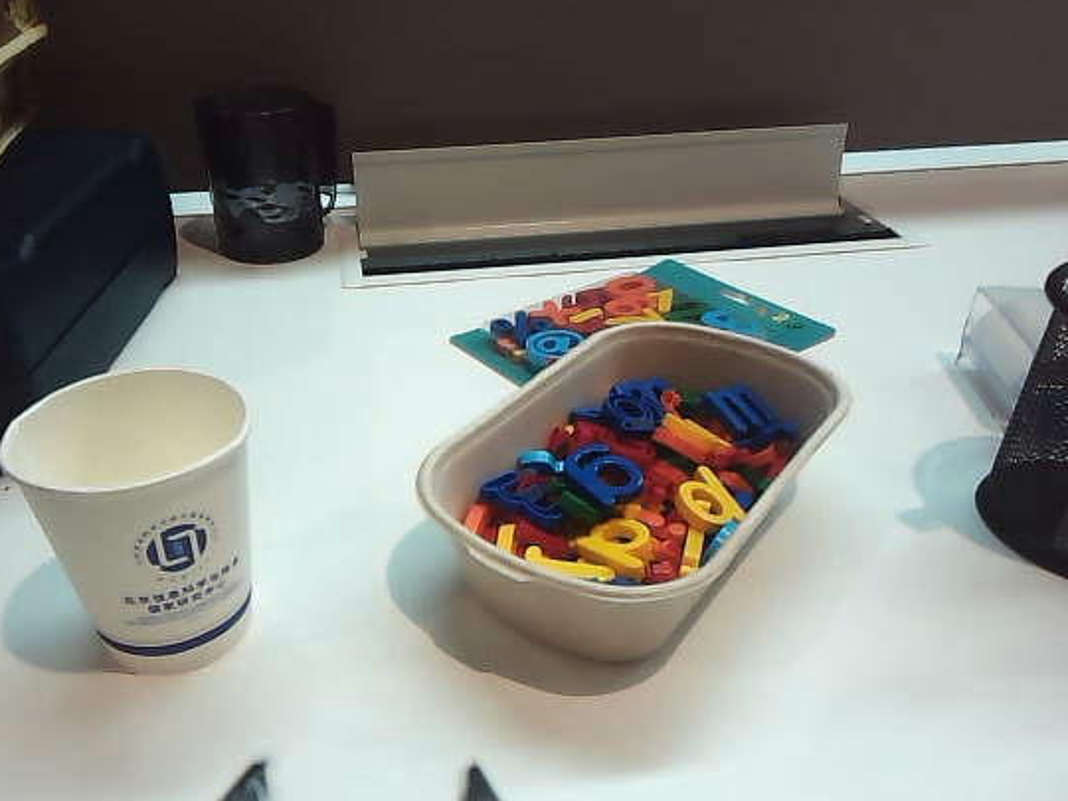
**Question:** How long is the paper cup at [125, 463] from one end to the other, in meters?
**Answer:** Around 0.101 meters long.

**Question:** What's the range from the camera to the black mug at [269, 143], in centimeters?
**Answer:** It's roughly 57.9 centimeters from the lens.

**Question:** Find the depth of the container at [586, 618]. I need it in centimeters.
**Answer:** I'd estimate 28.4 centimeters.

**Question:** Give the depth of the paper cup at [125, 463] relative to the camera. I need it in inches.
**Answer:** Close to 12.5 inches.

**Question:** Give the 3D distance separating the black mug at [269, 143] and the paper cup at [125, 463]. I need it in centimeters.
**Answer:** Somewhere around 32.9 centimeters.

